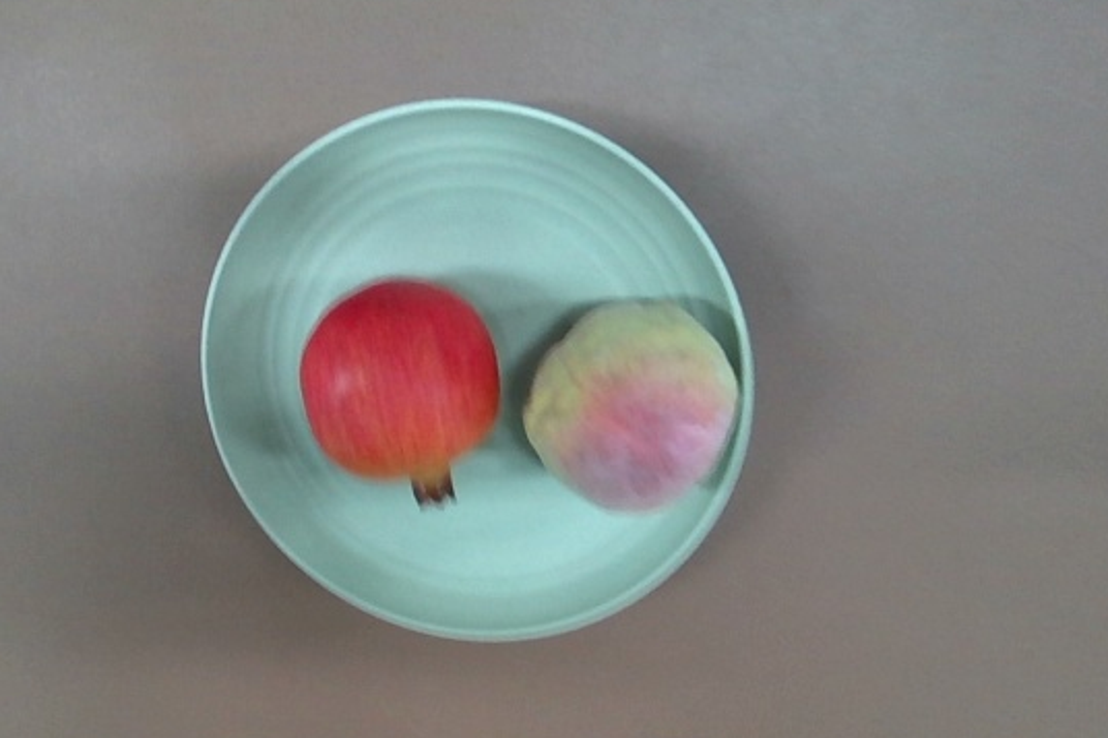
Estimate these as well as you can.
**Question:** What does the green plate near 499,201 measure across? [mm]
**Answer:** 230 mm.

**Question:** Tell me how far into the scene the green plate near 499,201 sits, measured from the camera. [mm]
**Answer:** 312 mm.

